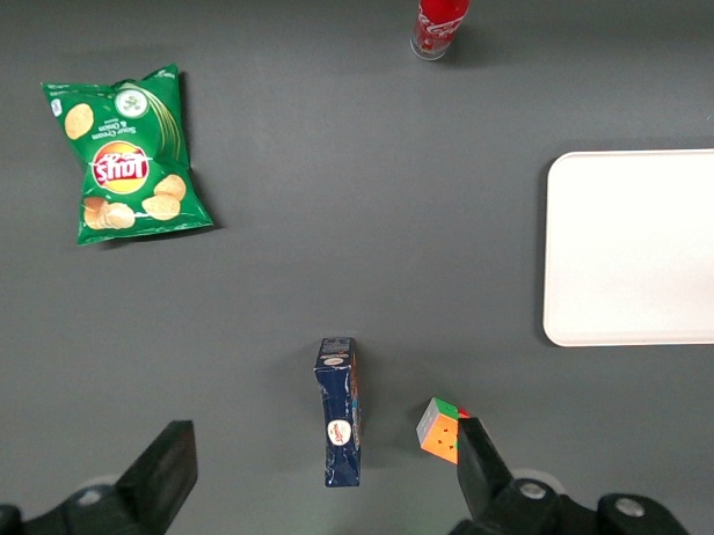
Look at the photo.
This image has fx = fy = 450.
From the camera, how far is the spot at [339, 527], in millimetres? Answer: The depth is 607 millimetres.
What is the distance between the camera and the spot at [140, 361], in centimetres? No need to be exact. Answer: I'd say 57 centimetres.
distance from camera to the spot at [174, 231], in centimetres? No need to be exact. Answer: 55 centimetres, roughly.
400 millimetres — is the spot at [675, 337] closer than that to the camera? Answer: no
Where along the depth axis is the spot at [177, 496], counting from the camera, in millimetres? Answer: About 134 millimetres from the camera.
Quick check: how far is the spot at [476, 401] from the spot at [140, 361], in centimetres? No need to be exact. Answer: I'd say 43 centimetres.
